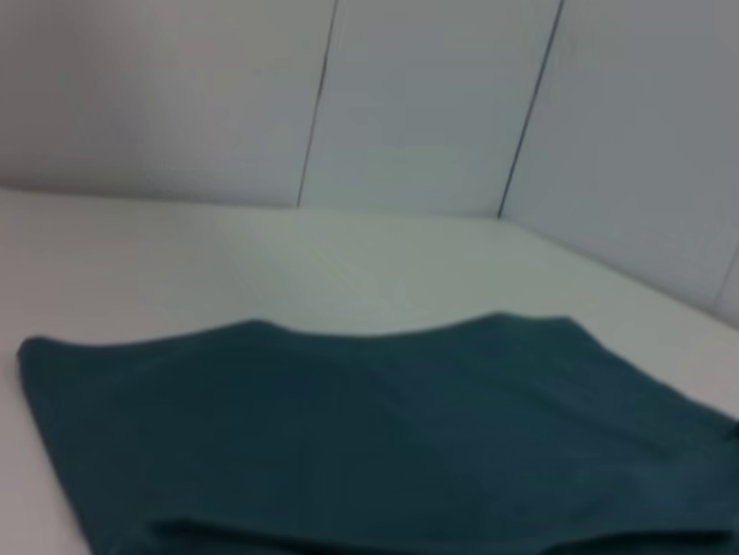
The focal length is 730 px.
what is distance of point (439, 29) to the camera
96.6 cm

what is distance of point (609, 133) to the camera
101.6 cm

what is distance of point (323, 542) to the camera
34.6 cm

what is distance of point (524, 179) to the camera
113.8 cm

what is distance of point (607, 48) to the camera
101.5 cm

what is distance of point (531, 513) to the camera
40.7 cm

Camera-to-point (584, 190) range?
105.1 cm

